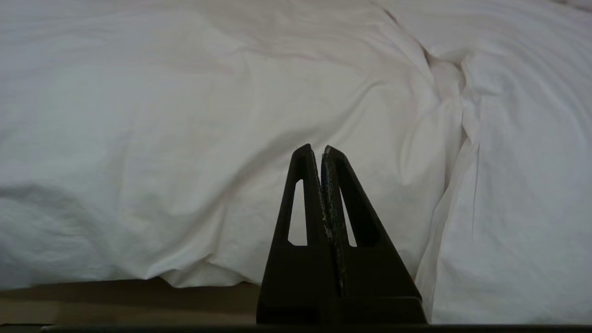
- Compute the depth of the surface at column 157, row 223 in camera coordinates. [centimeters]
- 32.2 centimeters
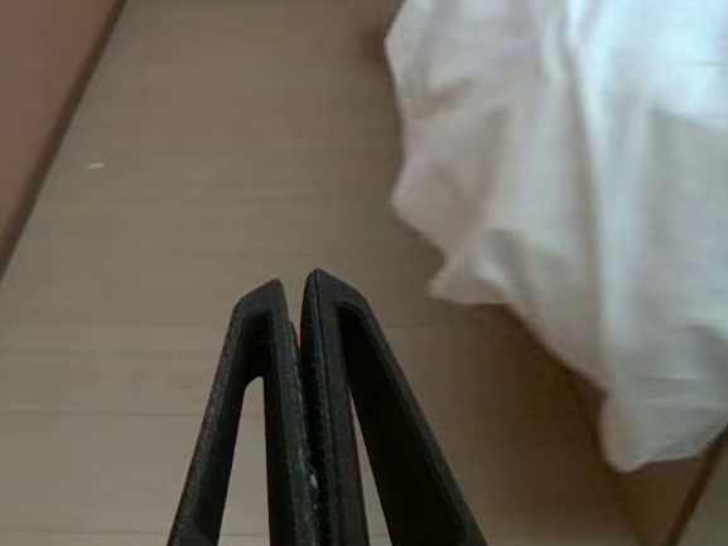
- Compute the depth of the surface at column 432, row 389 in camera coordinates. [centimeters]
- 117.1 centimeters
